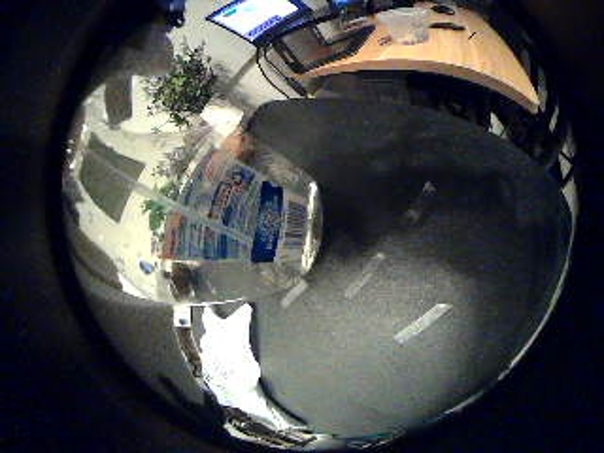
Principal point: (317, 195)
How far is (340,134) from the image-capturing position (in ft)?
0.58

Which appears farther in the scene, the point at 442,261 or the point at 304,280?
the point at 304,280

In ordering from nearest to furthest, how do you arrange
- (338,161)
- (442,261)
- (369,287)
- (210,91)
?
(442,261) < (369,287) < (338,161) < (210,91)

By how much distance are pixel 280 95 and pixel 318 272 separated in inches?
27.35

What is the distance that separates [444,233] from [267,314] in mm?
221

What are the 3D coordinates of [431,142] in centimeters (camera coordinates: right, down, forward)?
(10.4, -4.6, 10.9)

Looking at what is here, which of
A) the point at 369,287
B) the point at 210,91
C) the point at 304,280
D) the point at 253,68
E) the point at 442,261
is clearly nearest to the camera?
the point at 442,261

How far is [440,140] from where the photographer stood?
103 mm

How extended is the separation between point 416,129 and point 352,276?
156 mm

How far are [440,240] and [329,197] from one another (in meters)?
0.11

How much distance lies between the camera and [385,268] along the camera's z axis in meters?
0.10

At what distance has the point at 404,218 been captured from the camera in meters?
0.10

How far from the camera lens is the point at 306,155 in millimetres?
202

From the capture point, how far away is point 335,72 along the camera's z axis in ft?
1.04

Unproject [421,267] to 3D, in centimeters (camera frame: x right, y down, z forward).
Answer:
(7.5, 5.7, 8.4)

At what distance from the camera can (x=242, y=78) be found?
423mm

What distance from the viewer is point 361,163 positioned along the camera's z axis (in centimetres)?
14.5

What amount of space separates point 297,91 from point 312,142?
25.0 centimetres

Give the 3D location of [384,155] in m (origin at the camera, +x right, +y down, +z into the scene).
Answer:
(0.063, -0.035, 0.133)

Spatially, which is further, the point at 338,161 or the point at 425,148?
the point at 338,161

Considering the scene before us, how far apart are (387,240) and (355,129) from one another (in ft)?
0.44

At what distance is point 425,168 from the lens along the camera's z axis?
0.347 feet

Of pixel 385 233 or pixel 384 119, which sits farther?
pixel 384 119
